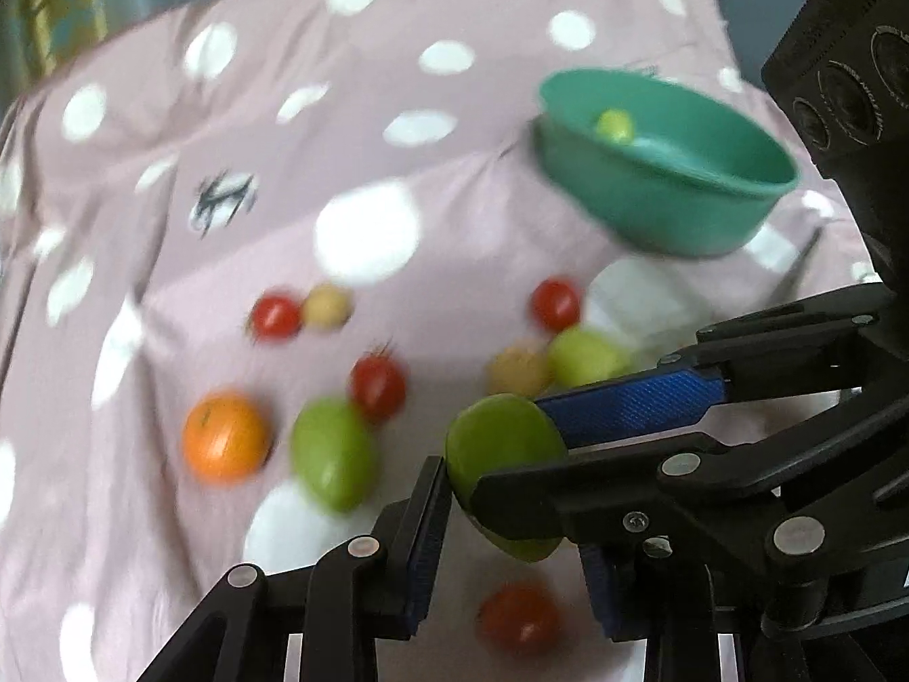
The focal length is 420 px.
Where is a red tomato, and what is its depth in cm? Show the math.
Location: (554, 303)
Opposite edges: (539, 323), (575, 286)
Span in the image = √((575 - 539)² + (323 - 286)²) = 52 px
Actual span ≈ 2.7 cm
Distance = focal length × actual span / span in the image = 420 × 2.7 / 52 = 21.8 cm
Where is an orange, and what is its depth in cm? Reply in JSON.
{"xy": [227, 434], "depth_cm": 14.6}
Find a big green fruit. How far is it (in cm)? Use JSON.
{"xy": [332, 449], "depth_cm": 14.9}
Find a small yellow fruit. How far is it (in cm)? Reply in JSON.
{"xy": [328, 306], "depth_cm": 20.6}
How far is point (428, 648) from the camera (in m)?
0.133
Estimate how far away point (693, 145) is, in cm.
33.3
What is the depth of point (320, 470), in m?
0.145
